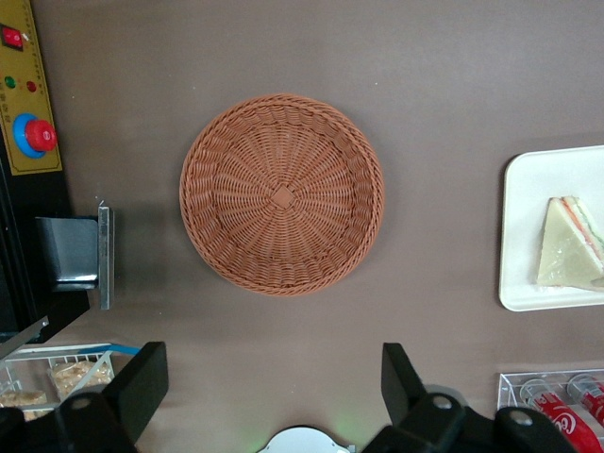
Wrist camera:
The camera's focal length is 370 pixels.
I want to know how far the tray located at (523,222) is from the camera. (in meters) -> 0.582 meters
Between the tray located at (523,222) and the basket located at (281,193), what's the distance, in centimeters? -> 38.8 centimeters
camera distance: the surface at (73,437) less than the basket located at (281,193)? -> yes
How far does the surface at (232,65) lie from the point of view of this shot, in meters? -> 0.528 meters
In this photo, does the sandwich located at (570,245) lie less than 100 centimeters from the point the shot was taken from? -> yes
